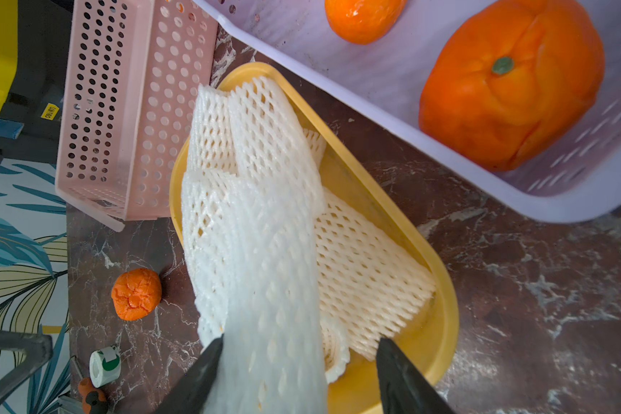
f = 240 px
As viewed from the wrist camera, by how much is the orange at (362, 20) above or below the gripper's line (millimeters)? -> 126 up
How much farther forward along the tool axis is the orange at (362, 20) than the fingertips (millimeters)? -> 155
left or right of the gripper, the orange at (362, 20)? -> right
